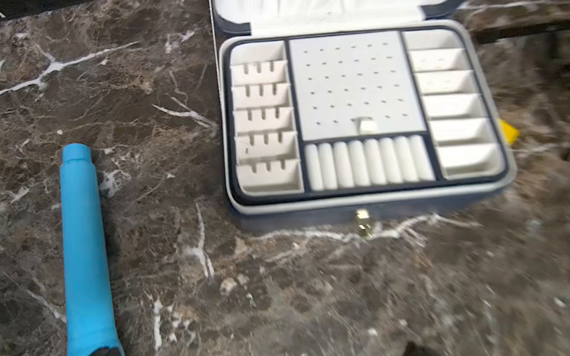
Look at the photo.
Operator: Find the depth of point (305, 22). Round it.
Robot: 29 cm.
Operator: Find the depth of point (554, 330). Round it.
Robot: 28 cm.
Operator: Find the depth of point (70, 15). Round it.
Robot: 36 cm.
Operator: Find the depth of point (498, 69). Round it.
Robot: 38 cm.
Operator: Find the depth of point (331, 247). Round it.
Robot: 29 cm.
